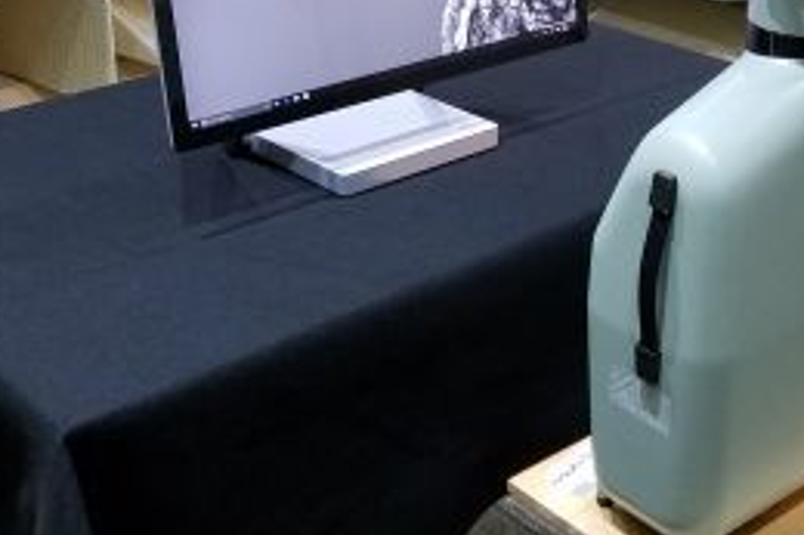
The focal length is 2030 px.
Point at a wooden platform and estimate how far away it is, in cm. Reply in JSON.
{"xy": [783, 533], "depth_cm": 210.3}
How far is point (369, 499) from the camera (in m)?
2.157
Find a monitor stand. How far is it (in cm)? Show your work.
Pixel: (375, 140)
Opposite edges: (255, 153), (496, 128)
Span in pixels = √((496 − 255)² + (153 − 128)²) = 242 px
Physical span ≈ 29.5 cm
Depth = focal length × physical span / span in pixels = 2030 × 29.5 / 242 = 247.5 cm
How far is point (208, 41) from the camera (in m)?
2.294
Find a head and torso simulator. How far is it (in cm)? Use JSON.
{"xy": [786, 180], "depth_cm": 197.6}
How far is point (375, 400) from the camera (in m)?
2.147
